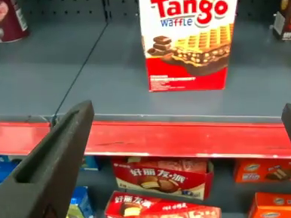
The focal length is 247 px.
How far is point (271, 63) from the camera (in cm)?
38.5
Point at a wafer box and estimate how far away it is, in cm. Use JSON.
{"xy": [189, 30], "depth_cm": 29.1}
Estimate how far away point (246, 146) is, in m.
0.288
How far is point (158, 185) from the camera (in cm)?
65.4
